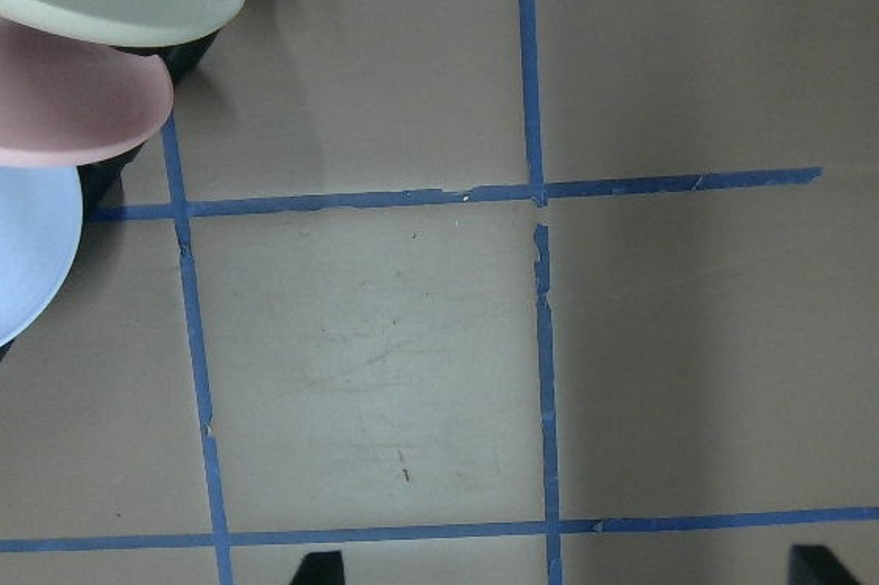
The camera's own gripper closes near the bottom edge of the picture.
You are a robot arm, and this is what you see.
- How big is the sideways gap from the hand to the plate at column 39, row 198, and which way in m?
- Seen from the wrist camera, the plate at column 39, row 198 is offset from the fingertips by 0.311 m to the left.
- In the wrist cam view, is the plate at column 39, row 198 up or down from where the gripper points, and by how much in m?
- On the wrist cam picture, the plate at column 39, row 198 is away from where the fingers aim, vertically, by 0.092 m up.
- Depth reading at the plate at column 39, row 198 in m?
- From the lens, the plate at column 39, row 198 is about 0.462 m away.
